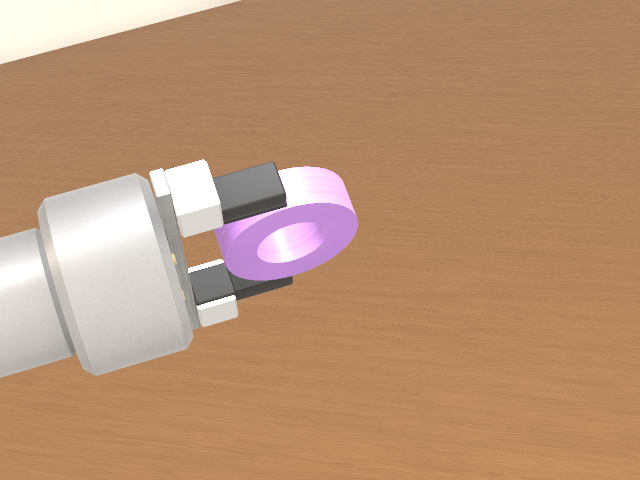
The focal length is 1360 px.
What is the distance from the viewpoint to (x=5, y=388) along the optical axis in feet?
7.866

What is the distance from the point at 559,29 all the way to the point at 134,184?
3188 millimetres

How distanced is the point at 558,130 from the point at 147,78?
123.9cm

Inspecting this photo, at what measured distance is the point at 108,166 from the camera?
126.94 inches

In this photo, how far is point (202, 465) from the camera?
6.936 ft

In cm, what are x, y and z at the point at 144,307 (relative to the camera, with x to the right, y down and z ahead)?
(-7.2, 2.8, 55.5)

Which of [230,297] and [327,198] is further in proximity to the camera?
[230,297]

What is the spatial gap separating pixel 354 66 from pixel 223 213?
3074 mm

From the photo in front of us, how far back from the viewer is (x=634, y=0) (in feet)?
12.309

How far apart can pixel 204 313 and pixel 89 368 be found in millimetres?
71

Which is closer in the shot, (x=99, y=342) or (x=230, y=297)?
(x=99, y=342)

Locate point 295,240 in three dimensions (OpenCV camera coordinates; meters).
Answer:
(-0.011, 0.000, 0.614)

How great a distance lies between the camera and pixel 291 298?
8.337 feet

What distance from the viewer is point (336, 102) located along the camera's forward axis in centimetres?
338.5

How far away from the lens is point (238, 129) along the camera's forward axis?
3317mm

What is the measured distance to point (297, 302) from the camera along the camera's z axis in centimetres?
252.5

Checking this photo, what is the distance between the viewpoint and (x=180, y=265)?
58.8 cm

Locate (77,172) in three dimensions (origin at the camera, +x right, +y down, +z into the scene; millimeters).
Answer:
(-576, -160, 3218)

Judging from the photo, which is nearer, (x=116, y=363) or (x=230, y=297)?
(x=116, y=363)

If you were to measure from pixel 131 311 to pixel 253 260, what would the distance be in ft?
0.223

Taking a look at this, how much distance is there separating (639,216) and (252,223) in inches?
85.33
